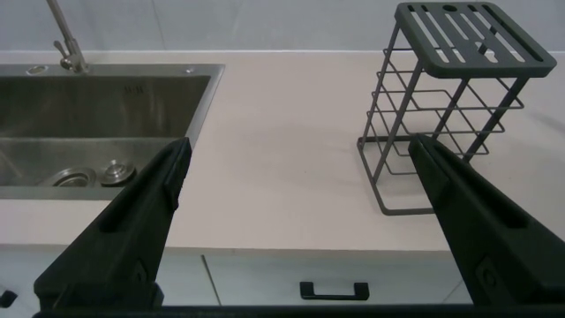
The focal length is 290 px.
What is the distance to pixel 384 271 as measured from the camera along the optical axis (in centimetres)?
38.6

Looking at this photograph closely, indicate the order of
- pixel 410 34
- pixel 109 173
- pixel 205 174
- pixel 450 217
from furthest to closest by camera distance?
1. pixel 109 173
2. pixel 205 174
3. pixel 410 34
4. pixel 450 217

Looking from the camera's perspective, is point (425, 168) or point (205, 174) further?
point (205, 174)

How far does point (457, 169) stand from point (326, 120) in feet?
1.36

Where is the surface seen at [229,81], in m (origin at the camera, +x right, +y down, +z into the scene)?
(-0.111, -0.173, 0.616)

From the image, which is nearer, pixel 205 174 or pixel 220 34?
pixel 205 174

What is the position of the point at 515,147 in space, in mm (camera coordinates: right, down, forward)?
(376, -24, 461)

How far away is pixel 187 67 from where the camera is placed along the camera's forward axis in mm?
662

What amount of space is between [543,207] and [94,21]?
3.101ft

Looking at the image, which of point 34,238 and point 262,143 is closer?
point 34,238

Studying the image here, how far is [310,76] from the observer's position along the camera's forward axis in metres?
0.64

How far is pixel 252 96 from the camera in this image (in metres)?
0.57

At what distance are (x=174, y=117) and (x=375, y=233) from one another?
0.53m

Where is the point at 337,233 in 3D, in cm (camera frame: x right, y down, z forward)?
(6.6, 8.4, 34.2)

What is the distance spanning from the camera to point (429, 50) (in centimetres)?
25.9

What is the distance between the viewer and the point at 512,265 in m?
0.07

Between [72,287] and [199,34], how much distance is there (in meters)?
0.76

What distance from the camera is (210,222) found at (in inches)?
13.82

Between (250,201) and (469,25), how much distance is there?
311 mm

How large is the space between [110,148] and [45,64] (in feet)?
0.80

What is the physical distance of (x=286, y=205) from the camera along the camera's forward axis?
372 mm

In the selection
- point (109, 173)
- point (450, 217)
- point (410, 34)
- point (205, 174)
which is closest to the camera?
point (450, 217)

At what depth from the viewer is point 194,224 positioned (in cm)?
34.9
